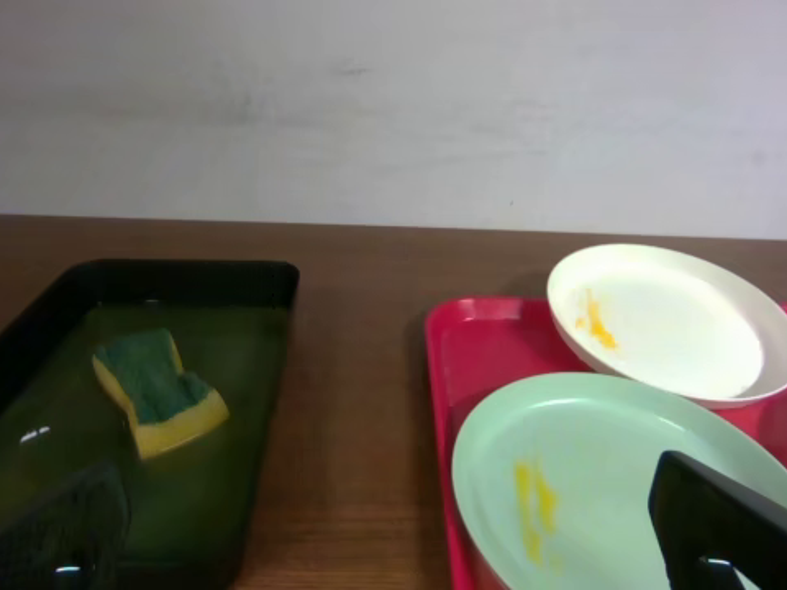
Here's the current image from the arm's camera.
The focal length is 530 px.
Q1. The white plate at <666, 322>: left or right of the hand?
A1. Right.

Q2. The tray at <18, 425>: left or right of the hand?
A2. Left.

Q3. The sponge: left or right of the hand?
A3. Left.

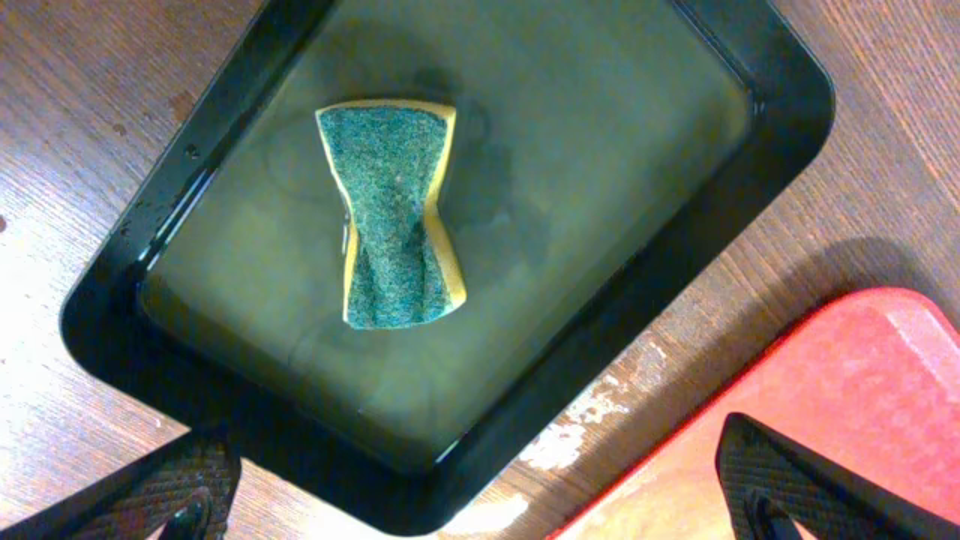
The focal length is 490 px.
Q4. The sponge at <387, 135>: left or right of the hand?
A4. Left.

